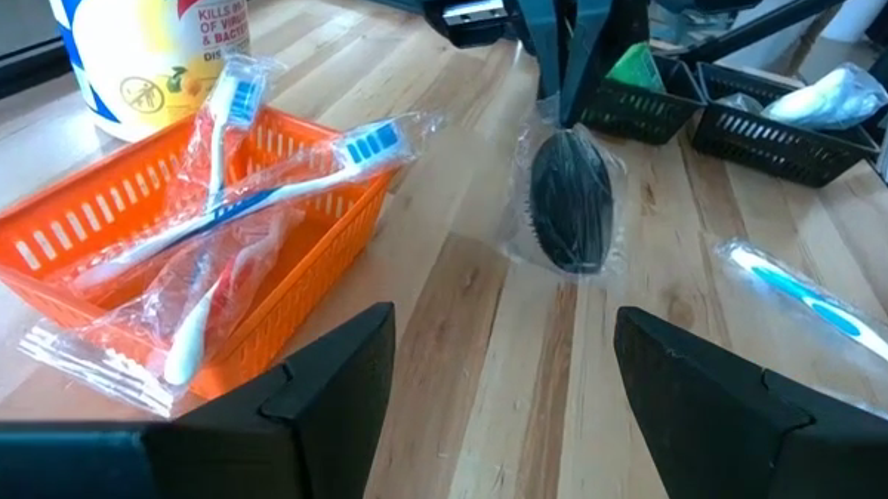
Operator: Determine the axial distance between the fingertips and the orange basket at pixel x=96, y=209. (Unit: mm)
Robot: 110
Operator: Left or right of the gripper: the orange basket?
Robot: left
